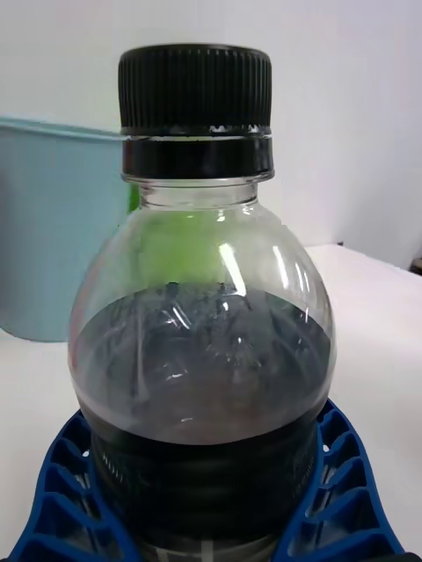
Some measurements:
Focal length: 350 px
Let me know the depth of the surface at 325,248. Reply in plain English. Seen from the camera, the surface at 325,248 lies at a depth of 919 millimeters.
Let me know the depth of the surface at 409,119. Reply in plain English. Seen from the camera, the surface at 409,119 lies at a depth of 927 millimeters.
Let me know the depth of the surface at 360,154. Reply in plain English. Seen from the camera, the surface at 360,154 lies at a depth of 861 millimeters.
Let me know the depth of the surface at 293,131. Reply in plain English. Seen from the camera, the surface at 293,131 lies at a depth of 689 millimeters.
